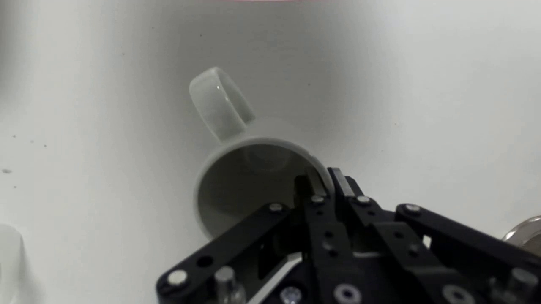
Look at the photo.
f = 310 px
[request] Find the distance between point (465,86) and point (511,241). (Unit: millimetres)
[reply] 285 millimetres.
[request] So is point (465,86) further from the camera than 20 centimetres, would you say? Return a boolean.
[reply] True
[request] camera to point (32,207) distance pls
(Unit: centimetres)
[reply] 30.0 centimetres.
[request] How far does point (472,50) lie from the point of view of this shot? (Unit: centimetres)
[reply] 39.1 centimetres.
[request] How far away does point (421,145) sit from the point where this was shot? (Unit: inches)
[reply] 15.9 inches.
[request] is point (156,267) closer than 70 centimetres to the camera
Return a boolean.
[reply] True
